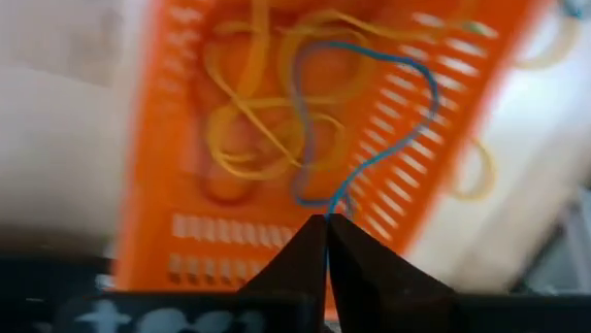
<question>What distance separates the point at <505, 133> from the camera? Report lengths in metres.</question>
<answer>0.205 metres, roughly.</answer>
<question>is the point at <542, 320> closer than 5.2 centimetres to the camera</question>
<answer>Yes.</answer>
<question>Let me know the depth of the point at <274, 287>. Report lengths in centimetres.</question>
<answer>Depth: 6.1 centimetres.</answer>
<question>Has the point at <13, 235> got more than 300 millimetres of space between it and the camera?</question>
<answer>No.</answer>
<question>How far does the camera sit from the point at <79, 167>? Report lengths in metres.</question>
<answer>0.147 metres or so.</answer>
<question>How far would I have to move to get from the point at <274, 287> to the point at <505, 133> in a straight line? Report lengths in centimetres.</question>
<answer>About 20.2 centimetres apart.</answer>
